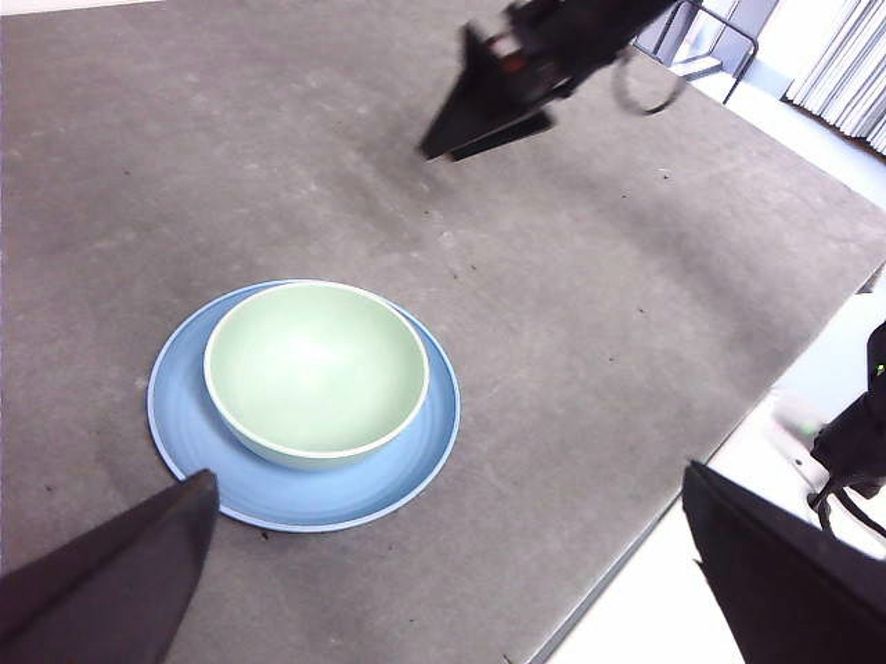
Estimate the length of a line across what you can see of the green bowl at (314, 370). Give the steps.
Real size ≈ 13.9 cm
Opposite edges: (228, 427), (402, 315)
Apparent size = √((402 − 228)² + (427 − 315)²) = 207 px
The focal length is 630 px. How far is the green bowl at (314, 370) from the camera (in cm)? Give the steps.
Distance from the camera = focal length × real size / apparent size = 630 × 13.9 / 207 = 42.3 cm
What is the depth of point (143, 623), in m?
0.10
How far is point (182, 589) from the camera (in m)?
0.11
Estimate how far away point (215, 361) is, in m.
0.39
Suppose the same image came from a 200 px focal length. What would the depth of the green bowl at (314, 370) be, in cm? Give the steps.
Distance from the camera = focal length × real size / apparent size = 200 × 13.9 / 207 = 13.4 cm
